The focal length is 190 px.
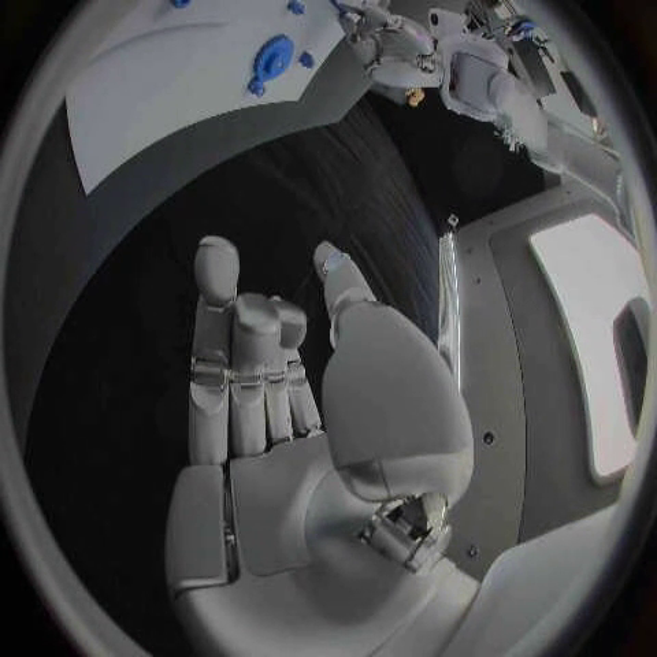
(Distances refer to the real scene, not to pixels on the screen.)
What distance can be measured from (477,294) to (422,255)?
0.712m

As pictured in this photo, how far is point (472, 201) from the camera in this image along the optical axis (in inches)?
75.59

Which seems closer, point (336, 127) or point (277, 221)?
point (277, 221)

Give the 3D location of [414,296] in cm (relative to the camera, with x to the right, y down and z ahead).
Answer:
(78.7, -21.8, 147.7)

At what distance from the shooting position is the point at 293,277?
0.732m

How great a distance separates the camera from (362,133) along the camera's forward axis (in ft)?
4.414

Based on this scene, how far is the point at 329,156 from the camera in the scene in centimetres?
98.5

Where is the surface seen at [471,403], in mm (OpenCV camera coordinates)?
(1208, 493, 1166)

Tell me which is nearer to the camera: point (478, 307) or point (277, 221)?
point (277, 221)

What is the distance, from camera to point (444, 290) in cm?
198.5

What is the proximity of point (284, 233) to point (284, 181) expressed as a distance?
0.757 ft

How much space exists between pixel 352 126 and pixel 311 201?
1.058 meters

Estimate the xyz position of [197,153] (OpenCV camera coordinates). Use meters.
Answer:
(-0.197, -0.218, 0.200)

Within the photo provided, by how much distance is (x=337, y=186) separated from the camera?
39.12 inches

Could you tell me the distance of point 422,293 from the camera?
1.616 m

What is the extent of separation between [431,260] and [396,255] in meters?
1.043

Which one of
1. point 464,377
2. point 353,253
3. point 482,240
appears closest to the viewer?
point 353,253

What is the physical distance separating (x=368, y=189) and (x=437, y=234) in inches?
77.92

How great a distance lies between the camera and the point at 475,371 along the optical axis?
1256mm

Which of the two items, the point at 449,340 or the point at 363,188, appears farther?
the point at 449,340

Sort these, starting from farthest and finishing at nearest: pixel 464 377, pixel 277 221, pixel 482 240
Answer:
pixel 482 240, pixel 464 377, pixel 277 221

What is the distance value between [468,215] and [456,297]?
131.2 centimetres

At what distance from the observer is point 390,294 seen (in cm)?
121.6
